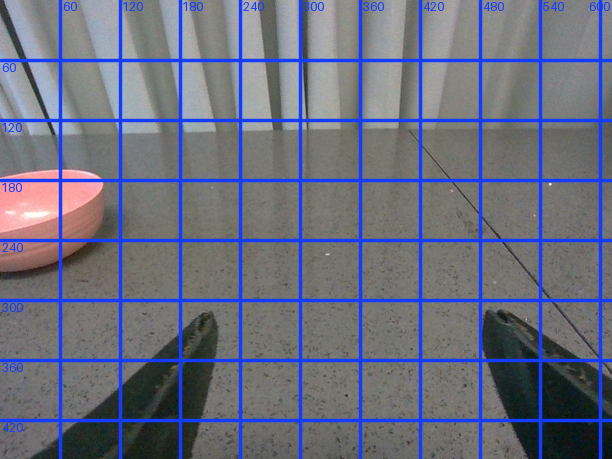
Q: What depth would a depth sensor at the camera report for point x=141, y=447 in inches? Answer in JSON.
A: {"estimate_in": 2.5}
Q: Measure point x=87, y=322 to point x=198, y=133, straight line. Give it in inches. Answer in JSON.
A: {"estimate_in": 19.5}
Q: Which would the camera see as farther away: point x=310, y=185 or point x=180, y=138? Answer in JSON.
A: {"estimate": "point x=180, y=138"}
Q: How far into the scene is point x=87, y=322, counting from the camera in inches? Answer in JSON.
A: {"estimate_in": 11.1}
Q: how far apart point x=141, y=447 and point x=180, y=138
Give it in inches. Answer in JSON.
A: {"estimate_in": 26.9}
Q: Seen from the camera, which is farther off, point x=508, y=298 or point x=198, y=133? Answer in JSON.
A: {"estimate": "point x=198, y=133"}
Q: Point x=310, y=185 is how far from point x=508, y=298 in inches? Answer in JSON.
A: {"estimate_in": 10.9}
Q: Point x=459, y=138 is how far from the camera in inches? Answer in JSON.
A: {"estimate_in": 26.7}
